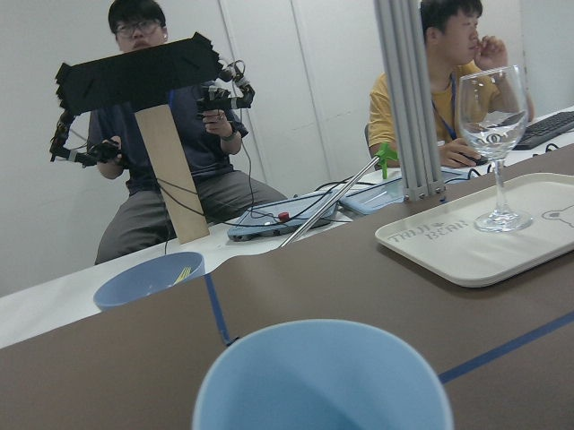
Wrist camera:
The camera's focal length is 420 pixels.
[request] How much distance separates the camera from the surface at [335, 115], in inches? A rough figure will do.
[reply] Depth: 106in.
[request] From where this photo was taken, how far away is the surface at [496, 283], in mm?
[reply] 426mm from the camera.
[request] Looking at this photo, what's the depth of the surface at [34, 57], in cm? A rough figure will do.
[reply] Looks like 209cm.
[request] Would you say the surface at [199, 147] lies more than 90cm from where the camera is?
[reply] Yes
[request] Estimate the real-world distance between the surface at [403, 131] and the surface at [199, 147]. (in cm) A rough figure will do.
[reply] I'd say 108cm.
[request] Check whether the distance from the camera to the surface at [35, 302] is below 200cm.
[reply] Yes
